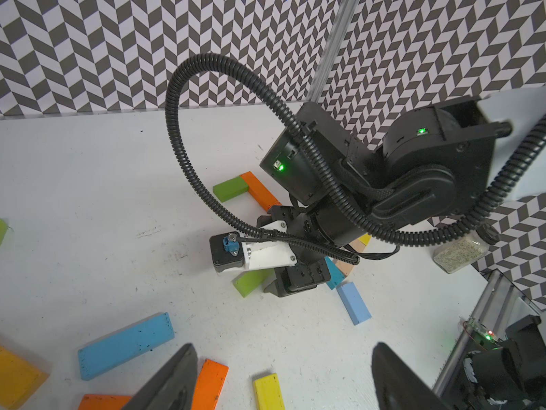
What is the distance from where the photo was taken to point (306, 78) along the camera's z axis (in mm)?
773

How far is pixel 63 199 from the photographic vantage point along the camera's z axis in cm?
33.6

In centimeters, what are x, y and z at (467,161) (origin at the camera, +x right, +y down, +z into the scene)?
(12.0, -2.5, 14.2)

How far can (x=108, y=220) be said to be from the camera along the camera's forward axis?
337 mm

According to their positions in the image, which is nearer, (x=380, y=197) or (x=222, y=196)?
(x=380, y=197)

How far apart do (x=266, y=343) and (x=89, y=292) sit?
0.748 ft

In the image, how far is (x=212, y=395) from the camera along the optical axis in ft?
0.786

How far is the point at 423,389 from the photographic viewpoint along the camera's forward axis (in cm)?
6.4

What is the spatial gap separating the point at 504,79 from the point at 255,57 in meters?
0.549

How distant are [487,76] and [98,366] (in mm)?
804

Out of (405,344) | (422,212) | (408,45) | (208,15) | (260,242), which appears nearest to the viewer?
(422,212)

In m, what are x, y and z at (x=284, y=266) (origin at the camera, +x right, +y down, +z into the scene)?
(0.015, 0.070, 0.272)

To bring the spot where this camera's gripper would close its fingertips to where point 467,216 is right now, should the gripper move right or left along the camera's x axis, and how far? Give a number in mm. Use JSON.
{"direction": "right", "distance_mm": 113}

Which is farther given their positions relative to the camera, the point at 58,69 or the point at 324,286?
the point at 58,69

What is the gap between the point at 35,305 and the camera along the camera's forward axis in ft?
0.822

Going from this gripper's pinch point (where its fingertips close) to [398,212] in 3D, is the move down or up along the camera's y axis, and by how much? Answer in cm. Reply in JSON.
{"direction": "up", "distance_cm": 5.1}

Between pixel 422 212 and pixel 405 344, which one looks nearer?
pixel 422 212

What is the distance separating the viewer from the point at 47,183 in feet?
1.131

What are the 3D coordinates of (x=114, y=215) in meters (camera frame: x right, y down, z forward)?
(-0.237, 0.016, 0.344)

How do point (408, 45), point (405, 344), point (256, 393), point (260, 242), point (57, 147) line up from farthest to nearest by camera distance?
1. point (408, 45)
2. point (57, 147)
3. point (405, 344)
4. point (256, 393)
5. point (260, 242)

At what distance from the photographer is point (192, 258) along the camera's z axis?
33.9 cm

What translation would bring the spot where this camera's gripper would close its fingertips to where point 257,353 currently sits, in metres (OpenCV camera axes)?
(-0.021, 0.124, 0.195)

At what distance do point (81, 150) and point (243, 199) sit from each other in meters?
0.282

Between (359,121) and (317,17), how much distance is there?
0.955 ft

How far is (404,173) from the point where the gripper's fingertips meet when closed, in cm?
13.5

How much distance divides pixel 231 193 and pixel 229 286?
166 mm

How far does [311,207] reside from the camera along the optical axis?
0.239 meters
